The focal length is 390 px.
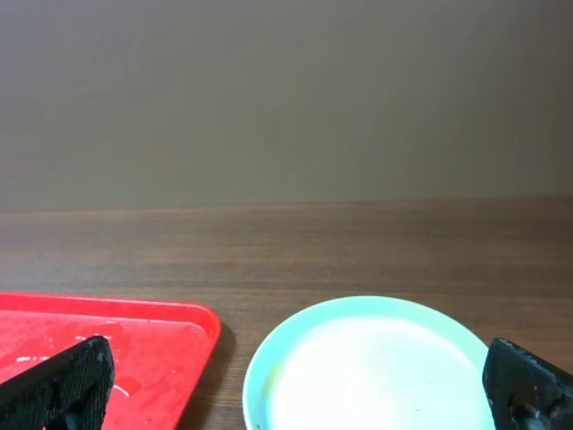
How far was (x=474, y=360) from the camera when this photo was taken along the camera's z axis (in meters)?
0.290

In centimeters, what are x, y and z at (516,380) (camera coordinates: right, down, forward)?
(4.9, 3.5, 8.0)

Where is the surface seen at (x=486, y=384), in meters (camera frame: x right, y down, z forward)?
(0.049, 0.042, 0.093)

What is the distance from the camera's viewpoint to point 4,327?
0.408m

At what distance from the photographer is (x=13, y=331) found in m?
0.402

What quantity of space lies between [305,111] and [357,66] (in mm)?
94

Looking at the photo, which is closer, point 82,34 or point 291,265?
point 291,265

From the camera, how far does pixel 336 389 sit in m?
0.294

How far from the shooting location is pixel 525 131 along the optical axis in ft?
1.692

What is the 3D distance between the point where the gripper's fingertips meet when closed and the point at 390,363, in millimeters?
244

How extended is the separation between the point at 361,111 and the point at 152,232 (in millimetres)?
351

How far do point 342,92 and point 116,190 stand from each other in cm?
40.6

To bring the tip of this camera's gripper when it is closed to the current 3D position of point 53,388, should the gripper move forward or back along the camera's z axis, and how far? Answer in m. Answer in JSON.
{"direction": "back", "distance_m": 0.021}

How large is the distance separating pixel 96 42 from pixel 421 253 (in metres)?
0.528

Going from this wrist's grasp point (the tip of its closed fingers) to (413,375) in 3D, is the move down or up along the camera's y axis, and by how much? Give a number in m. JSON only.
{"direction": "down", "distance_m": 0.090}

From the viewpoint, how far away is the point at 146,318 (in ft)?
1.297

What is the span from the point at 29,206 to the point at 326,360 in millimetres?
640

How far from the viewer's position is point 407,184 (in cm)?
57.7

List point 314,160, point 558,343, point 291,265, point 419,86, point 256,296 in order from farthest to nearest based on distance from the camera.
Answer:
1. point 314,160
2. point 419,86
3. point 291,265
4. point 256,296
5. point 558,343

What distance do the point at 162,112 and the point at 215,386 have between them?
417 millimetres

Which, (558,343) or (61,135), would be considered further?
(61,135)

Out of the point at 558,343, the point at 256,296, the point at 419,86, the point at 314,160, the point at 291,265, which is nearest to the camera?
the point at 558,343

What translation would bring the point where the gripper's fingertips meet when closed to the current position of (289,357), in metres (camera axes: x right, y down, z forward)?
(0.000, 0.083, 0.224)

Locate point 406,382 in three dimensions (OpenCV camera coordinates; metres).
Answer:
(0.092, 0.128, 0.292)

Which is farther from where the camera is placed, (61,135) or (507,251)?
(61,135)

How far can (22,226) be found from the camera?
0.653 m

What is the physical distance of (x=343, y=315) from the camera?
0.347 meters
